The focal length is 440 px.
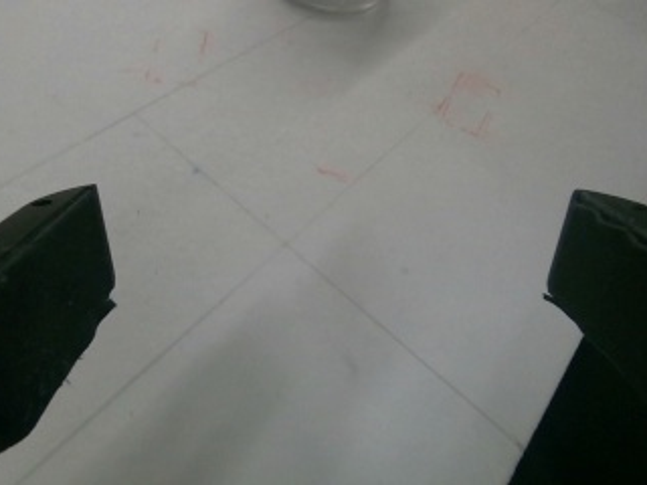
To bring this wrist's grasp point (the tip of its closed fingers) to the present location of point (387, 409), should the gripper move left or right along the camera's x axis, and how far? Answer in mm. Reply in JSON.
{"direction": "right", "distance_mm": 21}

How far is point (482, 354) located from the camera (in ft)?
0.528

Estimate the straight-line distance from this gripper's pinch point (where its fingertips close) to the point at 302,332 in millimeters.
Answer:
57

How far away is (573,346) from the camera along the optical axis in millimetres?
171

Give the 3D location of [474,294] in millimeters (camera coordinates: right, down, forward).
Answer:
(59, 20, 174)

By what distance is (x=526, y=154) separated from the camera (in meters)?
0.221

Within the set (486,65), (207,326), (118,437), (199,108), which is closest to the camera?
(118,437)

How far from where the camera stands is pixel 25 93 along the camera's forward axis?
0.183 meters

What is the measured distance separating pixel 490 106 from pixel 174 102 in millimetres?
161

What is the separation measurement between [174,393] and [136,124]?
0.116 m

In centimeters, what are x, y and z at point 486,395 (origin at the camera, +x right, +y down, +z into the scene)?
(5.6, 5.3, 15.3)

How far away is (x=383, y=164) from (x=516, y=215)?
6.4 centimetres

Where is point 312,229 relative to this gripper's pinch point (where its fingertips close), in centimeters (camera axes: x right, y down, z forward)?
(-0.4, -0.1, 6.7)

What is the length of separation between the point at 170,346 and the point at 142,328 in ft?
0.037

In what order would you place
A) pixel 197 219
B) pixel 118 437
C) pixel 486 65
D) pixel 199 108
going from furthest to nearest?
pixel 486 65 → pixel 199 108 → pixel 197 219 → pixel 118 437

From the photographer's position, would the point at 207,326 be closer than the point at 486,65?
Yes

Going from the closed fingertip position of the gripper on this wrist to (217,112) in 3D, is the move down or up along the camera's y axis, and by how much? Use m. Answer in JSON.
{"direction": "up", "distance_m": 0.055}

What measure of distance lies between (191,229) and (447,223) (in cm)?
10.6

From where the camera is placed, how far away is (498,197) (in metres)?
0.203

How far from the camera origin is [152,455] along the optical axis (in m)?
0.124

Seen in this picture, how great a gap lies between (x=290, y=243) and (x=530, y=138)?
0.470 feet

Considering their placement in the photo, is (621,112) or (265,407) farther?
(621,112)

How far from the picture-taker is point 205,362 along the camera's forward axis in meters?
0.140

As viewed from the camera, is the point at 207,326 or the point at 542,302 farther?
the point at 542,302

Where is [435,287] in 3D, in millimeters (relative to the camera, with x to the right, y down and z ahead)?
(43, 18, 172)

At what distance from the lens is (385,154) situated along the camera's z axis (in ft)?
0.667

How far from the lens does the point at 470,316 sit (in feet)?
0.552
